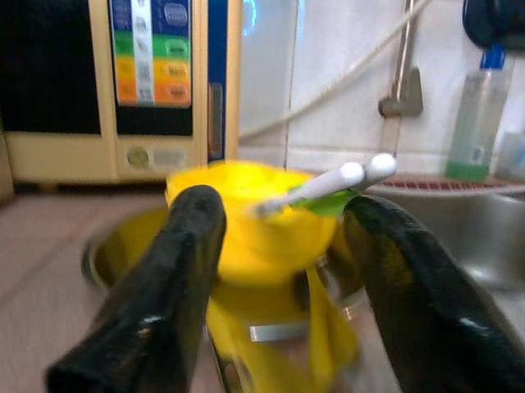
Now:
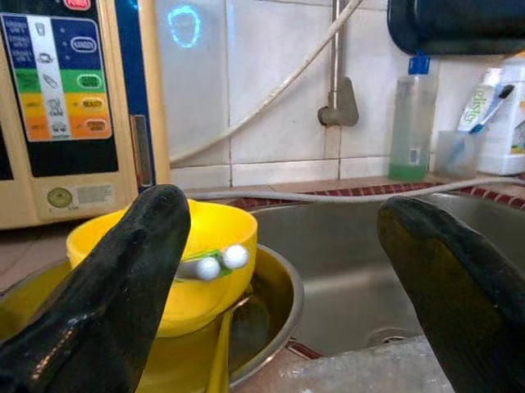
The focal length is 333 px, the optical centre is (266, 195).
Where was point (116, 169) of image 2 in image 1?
[191, 136]
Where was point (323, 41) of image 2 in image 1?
[395, 28]
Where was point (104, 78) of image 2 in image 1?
[190, 49]
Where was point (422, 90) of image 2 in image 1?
[493, 87]
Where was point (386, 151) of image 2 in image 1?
[445, 148]
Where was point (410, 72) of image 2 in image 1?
[482, 67]
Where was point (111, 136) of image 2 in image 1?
[190, 104]
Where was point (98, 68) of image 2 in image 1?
[186, 38]
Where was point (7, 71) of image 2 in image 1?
[108, 33]
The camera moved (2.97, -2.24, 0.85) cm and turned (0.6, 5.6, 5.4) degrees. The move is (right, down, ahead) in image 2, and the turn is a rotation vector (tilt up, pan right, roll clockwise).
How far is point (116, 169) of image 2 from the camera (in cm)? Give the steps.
In image 1: (191, 136)
Lens distortion: small
Corrected for the turn = (191, 136) rotated by (-0.6, -5.6, -5.4) degrees = (151, 147)
Parallax in x = 151 − 116 = 35 px
Pixels from centre = 151 − 266 = -115 px
Depth = (focal length × move right − pixels from centre × move ahead) ÷ parallax = (333 × 2.97 − (-115) × 0.85) ÷ 35 = (989.01 − (-97.75)) ÷ 35 = 1086.76 ÷ 35 = 31.1 cm
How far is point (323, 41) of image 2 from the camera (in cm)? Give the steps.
In image 1: (395, 28)
Lens distortion: small
Corrected for the turn = (395, 28) rotated by (-0.6, -5.6, -5.4) degrees = (343, 28)
Parallax in x = 343 − 323 = 20 px
Pixels from centre = 343 − 266 = 77 px
Depth = (focal length × move right − pixels from centre × move ahead) ÷ parallax = (333 × 2.97 − 77 × 0.85) ÷ 20 = (989.01 − 65.45) ÷ 20 = 923.56 ÷ 20 = 46.2 cm
